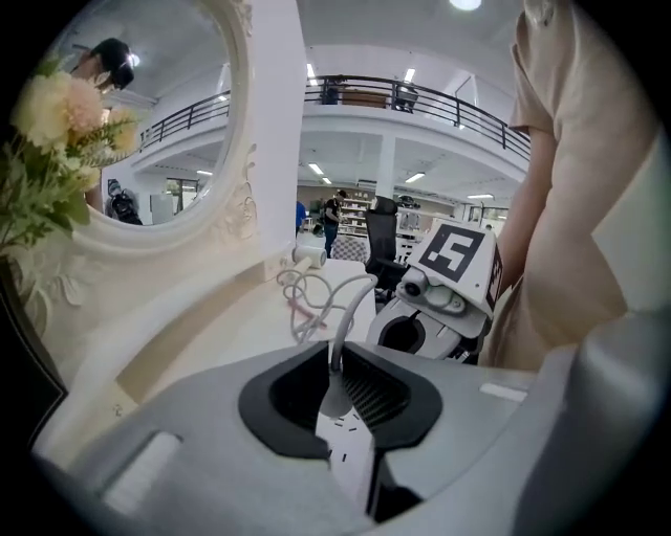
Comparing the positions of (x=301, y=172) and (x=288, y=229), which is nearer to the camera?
(x=288, y=229)

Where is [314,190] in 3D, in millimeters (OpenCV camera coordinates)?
(-666, -2272, 4479)

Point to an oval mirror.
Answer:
(137, 127)

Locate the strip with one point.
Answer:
(353, 462)

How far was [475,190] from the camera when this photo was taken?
3.737m

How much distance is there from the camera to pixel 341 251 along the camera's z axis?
3428 mm

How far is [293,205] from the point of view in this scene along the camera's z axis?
3.277 feet

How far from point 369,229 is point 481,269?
136.8 cm

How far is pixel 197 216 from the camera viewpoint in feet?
0.920

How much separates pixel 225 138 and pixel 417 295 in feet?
1.935

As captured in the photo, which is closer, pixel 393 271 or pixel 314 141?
pixel 393 271

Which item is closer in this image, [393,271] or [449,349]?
[449,349]

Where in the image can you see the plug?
(336, 397)

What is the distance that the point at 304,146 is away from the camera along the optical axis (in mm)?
3162

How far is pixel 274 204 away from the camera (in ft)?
2.194

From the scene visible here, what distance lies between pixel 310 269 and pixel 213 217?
349 mm

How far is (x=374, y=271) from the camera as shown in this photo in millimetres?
1420

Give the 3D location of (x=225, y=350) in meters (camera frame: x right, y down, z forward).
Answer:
(-0.183, 0.142, 0.213)

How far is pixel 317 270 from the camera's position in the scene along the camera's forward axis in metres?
0.563

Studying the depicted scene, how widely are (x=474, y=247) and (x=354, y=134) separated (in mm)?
3305
